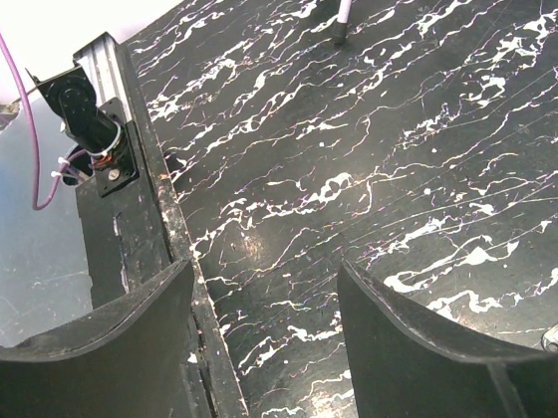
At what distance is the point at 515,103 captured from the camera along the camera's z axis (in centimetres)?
40.4

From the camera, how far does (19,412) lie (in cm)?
5.0

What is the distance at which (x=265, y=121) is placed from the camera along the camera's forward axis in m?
0.520

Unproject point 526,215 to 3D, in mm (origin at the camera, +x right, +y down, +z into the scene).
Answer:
(221, 6, 352)

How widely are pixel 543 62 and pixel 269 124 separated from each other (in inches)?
12.14

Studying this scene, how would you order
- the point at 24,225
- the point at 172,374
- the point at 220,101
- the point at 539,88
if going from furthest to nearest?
the point at 24,225 > the point at 220,101 > the point at 539,88 > the point at 172,374

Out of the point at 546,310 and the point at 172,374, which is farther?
the point at 546,310

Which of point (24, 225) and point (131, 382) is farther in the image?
point (24, 225)

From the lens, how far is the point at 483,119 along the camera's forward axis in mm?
408

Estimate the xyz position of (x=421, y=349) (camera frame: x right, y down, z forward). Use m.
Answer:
(0.026, 0.025, 0.070)

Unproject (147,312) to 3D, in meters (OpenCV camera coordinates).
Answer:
(-0.032, 0.025, 0.094)

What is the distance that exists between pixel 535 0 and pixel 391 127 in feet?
0.719

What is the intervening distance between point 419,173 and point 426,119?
0.068 metres

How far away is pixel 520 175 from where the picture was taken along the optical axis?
1.213 ft

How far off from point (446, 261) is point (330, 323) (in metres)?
0.122

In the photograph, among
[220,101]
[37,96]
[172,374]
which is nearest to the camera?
[172,374]

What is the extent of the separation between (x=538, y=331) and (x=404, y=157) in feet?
0.665

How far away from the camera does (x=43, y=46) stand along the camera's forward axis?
47.0 cm

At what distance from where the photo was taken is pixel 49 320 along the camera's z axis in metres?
0.503

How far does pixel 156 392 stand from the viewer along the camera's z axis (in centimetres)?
10.1

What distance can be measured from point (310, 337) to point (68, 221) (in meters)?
0.419

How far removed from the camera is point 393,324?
0.086 m

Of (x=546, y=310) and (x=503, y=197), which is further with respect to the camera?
(x=503, y=197)
